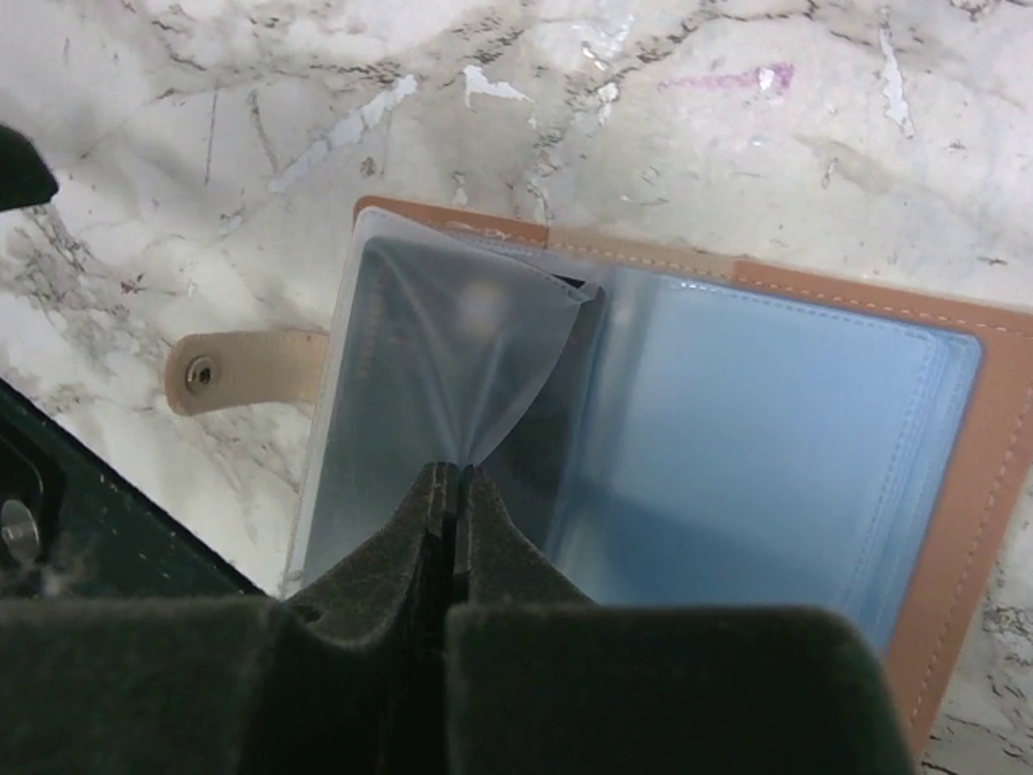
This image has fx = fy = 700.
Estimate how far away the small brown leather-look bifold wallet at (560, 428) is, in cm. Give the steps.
Actual size ~ 18.0 cm
Opposite edges: (192, 336), (1002, 539)
Apparent size = sqrt((1002 - 192)**2 + (539 - 336)**2) = 835 px
Depth = focal length * actual size / apparent size = 700 * 18.0 / 835 = 15.1 cm
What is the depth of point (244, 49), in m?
0.21
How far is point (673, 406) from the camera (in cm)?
15.5
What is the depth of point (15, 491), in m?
0.30
